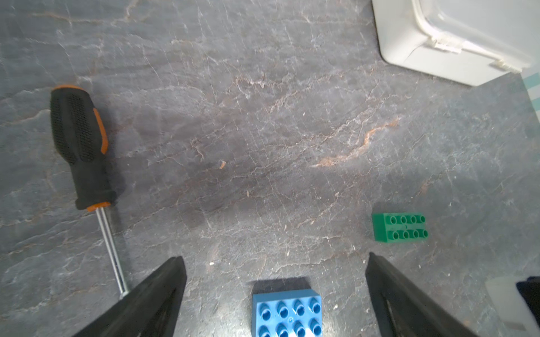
> If the long blue brick near [288, 314] stays put and the long green brick near [399, 227] is nudged so they touch, which way is the long green brick near [399, 227] nudged, right or left, as the camera sees it?
left
> Sweeping the long green brick near [399, 227] away from the long blue brick near [288, 314] means moving it which way in the image, left or right?
right
